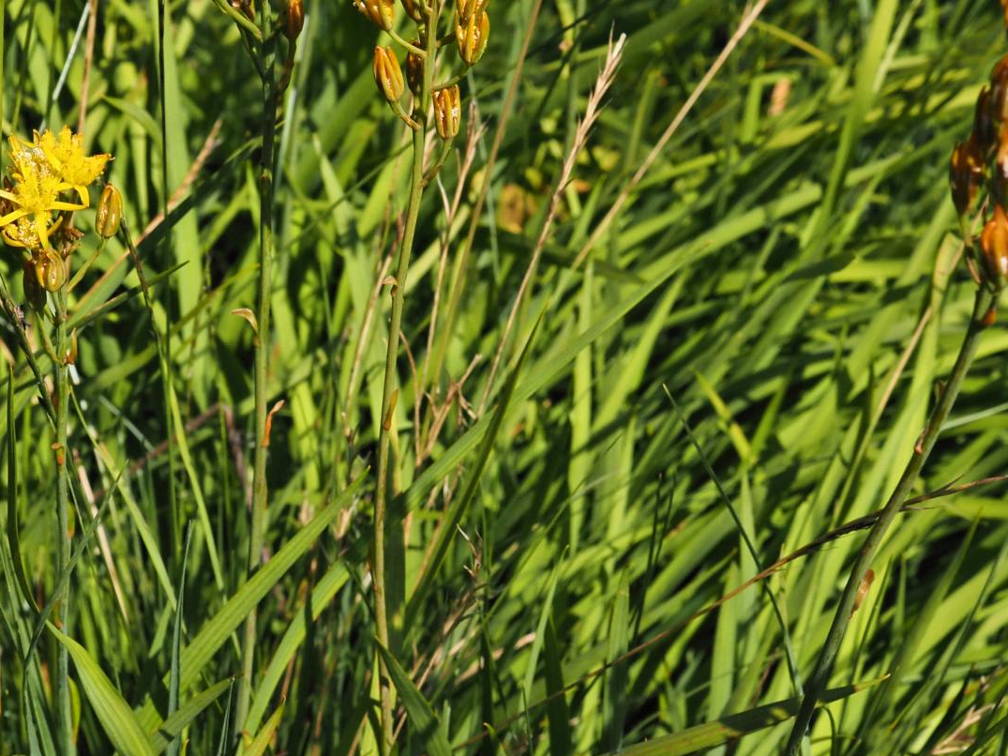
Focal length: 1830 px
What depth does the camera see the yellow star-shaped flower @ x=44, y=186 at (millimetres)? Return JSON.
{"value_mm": 336}
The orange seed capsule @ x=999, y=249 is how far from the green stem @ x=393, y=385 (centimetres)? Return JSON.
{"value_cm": 11.9}
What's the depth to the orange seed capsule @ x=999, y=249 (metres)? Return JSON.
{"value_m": 0.264}
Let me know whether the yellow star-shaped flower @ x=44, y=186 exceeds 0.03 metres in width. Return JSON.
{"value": false}
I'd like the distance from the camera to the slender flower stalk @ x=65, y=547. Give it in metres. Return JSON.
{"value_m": 0.349}
